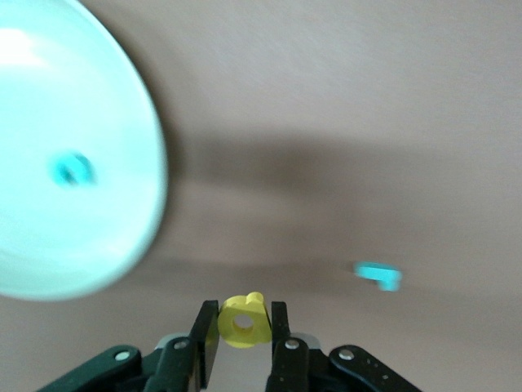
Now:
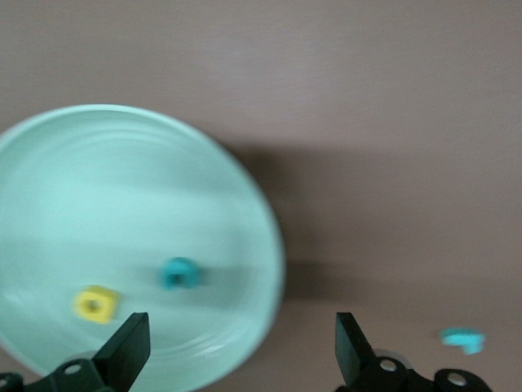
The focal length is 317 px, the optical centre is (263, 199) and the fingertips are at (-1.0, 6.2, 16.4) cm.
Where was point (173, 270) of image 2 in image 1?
[67, 164]
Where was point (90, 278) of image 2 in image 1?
out of view
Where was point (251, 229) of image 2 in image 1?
[138, 129]
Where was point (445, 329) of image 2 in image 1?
[362, 262]
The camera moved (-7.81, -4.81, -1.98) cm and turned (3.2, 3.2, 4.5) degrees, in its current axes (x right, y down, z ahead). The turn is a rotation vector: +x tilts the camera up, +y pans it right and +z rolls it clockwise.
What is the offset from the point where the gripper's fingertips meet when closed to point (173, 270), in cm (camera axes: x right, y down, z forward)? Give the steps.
In image 1: (67, 164)
Lens distortion: small
Corrected for the turn = (67, 164) rotated by (-3.2, -3.2, -4.5) degrees = (41, 198)
Shift in x = 41 - 173 = -132 px
Pixels from centre = 41 - 263 = -222 px
Depth = (focal length × move right - pixels from centre × move ahead) / shift = (317 × (-7.81) - (-222) × (-1.98)) / (-132) = (-2475.77 - 439.56) / (-132) = -2915.33 / (-132) = 22.1 cm
Right of the camera = (x - centre x) × depth / focal length = (173 - 263) × 22.1 / 317 = -6.3 cm
Down from the camera = (y - centre y) × depth / focal length = (270 - 199) × 22.1 / 317 = 4.9 cm
From the fingertips = (right, down, depth) - fingertips = (-6.3, 4.9, 22.1) - (-1.0, 6.2, 16.4) = (-5.3, -1.3, 5.7) cm
Between the fingers? no
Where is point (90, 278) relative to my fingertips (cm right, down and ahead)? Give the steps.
In image 1: out of view, so can't triangulate
Estimated depth ≈ 21.8 cm
Right of the camera = (x - centre x) × depth / focal length = (90 - 263) × 21.8 / 317 = -11.9 cm
Down from the camera = (y - centre y) × depth / focal length = (278 - 199) × 21.8 / 317 = 5.4 cm
From the fingertips = (right, down, depth) - fingertips = (-11.9, 5.4, 21.8) - (-1.0, 6.2, 16.4) = (-10.9, -0.8, 5.4) cm
Between the fingers? no
